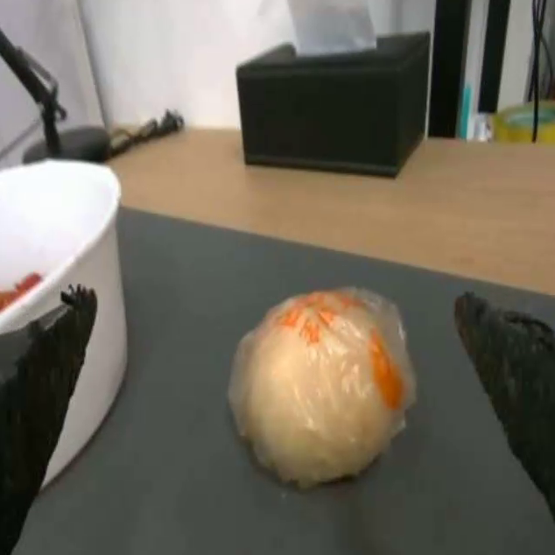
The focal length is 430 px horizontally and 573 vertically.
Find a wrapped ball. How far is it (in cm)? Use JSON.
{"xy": [325, 396], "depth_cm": 19.8}
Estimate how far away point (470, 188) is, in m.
0.42
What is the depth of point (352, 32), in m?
0.47
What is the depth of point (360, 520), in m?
0.20
